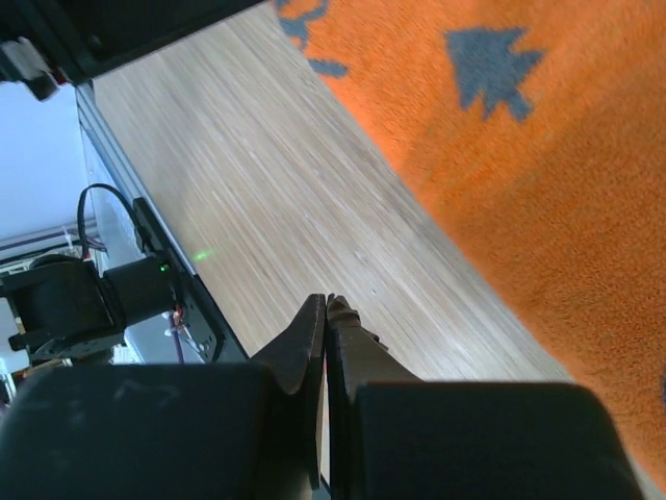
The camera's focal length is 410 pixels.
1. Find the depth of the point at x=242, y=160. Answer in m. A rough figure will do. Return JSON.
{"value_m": 0.27}
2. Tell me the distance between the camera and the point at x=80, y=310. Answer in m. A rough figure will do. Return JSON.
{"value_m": 0.36}
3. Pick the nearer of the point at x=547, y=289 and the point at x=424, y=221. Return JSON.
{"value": "point at x=547, y=289"}
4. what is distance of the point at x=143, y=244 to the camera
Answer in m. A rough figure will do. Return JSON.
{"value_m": 0.46}
